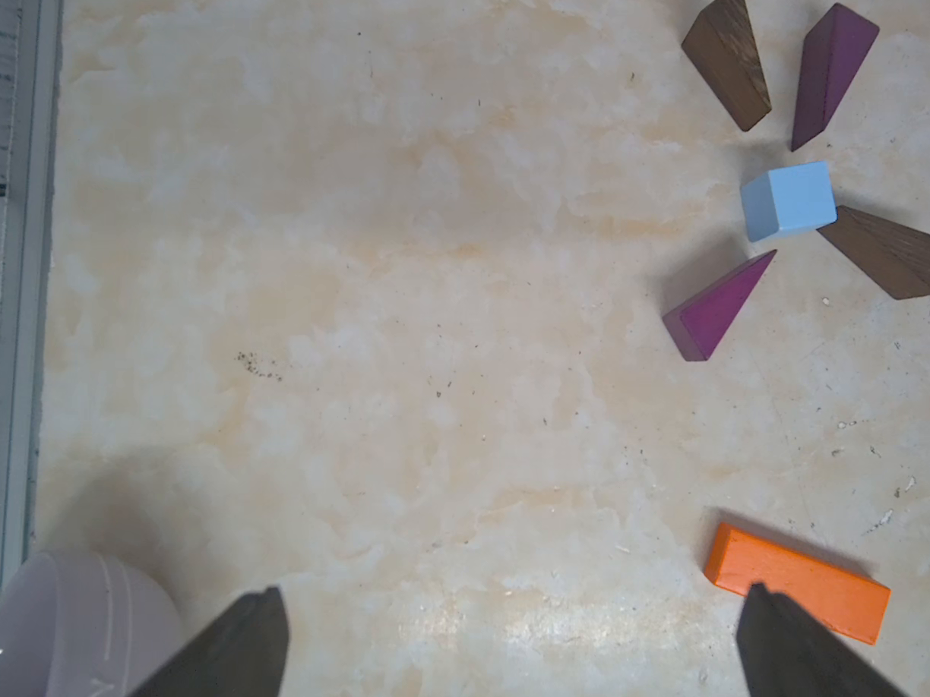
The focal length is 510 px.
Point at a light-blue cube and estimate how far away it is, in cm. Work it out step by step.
Pixel: (787, 200)
Edge pixels: (780, 168), (793, 234)
Size in the image = √((793 - 780)² + (234 - 168)²) = 67 px
Actual size ≈ 3.2 cm
Depth = focal length × actual size / size in the image = 510 × 3.2 / 67 = 24.4 cm
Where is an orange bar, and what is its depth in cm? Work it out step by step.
Pixel: (843, 598)
Edge pixels: (711, 551), (883, 617)
Size in the image = √((883 - 711)² + (617 - 551)²) = 184 px
Actual size ≈ 9.0 cm
Depth = focal length × actual size / size in the image = 510 × 9.0 / 184 = 24.9 cm
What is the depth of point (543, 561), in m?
0.273
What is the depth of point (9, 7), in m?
0.313
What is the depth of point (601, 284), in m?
0.280
